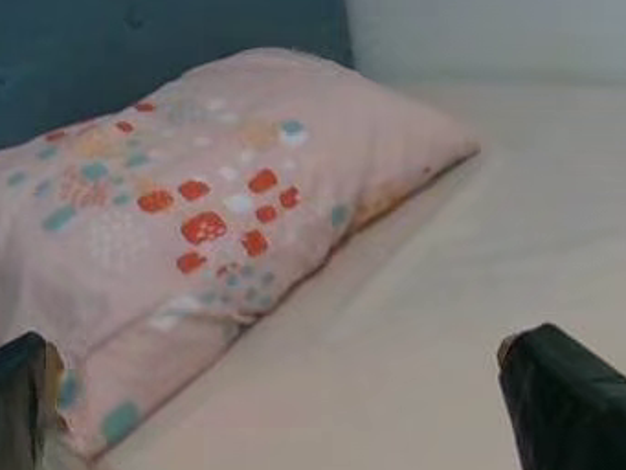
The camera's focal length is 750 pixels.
camera depth of the point at (300, 314) (cm)	77.3
farthest of the point at (193, 458) and the point at (171, 114)	point at (171, 114)
depth of the dark blue headboard near (39, 4) (cm)	87.5
the point at (28, 68) distance from lens (cm)	87.5
the point at (118, 336) range from camera (cm)	66.3
the point at (265, 371) camera range (cm)	70.4
